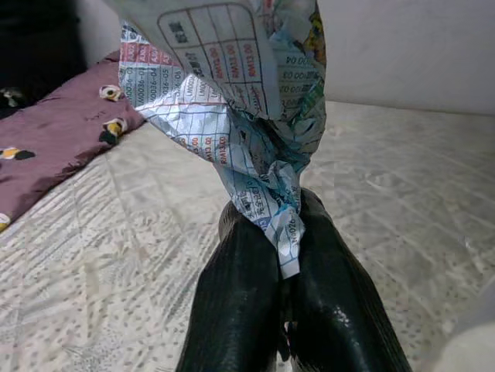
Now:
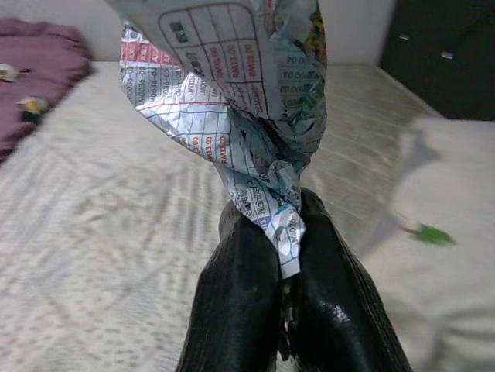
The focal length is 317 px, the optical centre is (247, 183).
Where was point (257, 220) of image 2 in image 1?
moved
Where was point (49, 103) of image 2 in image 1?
[129, 125]
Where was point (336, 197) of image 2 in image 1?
hidden
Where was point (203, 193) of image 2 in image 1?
hidden
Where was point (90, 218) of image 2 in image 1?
[100, 255]
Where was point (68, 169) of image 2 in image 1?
[111, 195]
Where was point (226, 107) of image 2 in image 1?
moved
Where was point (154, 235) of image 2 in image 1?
[142, 295]
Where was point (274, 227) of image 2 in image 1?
moved
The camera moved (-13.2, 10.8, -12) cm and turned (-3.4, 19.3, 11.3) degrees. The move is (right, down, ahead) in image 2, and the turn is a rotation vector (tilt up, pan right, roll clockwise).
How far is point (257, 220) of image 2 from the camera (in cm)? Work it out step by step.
In image 1: it moved, so can't triangulate
Estimated depth ≈ 6.6 cm
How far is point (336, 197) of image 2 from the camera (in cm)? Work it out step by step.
In image 1: hidden, so can't triangulate
Estimated depth ≈ 68.1 cm
